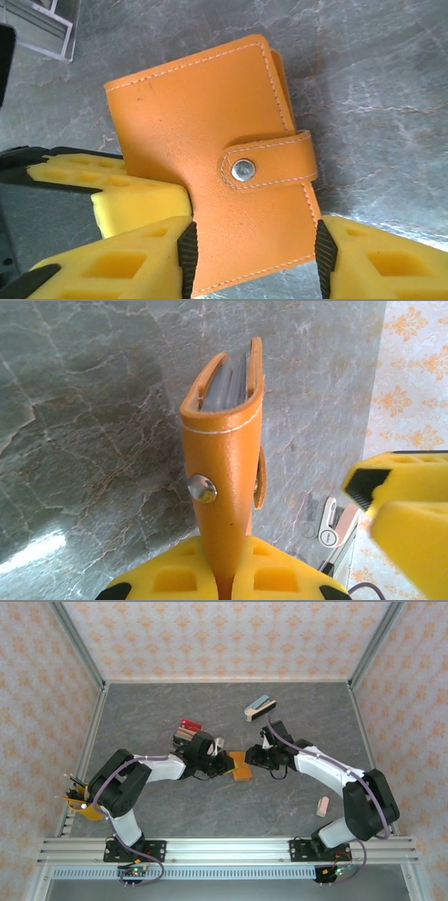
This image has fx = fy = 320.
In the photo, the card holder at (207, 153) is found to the left of the gripper.
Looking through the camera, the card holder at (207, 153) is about 5.3 inches away.
